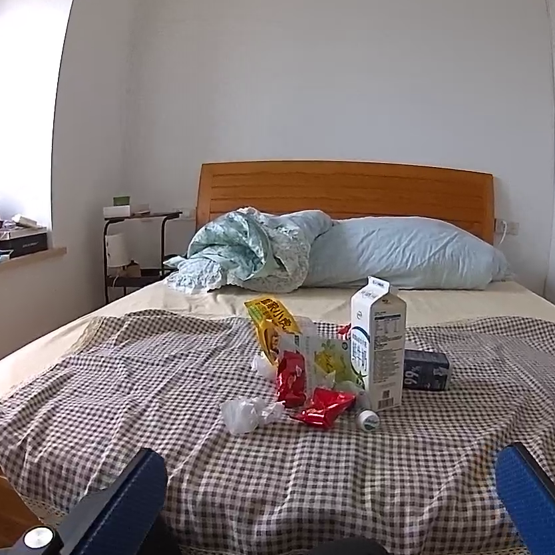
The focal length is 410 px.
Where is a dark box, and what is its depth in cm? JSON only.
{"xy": [427, 371], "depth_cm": 77.7}
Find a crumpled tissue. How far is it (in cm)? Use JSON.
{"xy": [246, 414], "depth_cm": 58.3}
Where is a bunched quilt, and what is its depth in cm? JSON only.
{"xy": [249, 248], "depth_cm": 150.1}
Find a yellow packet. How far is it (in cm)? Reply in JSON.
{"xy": [271, 325], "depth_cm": 73.2}
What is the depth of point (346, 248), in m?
1.681
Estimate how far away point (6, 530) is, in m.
0.472
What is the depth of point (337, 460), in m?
0.532
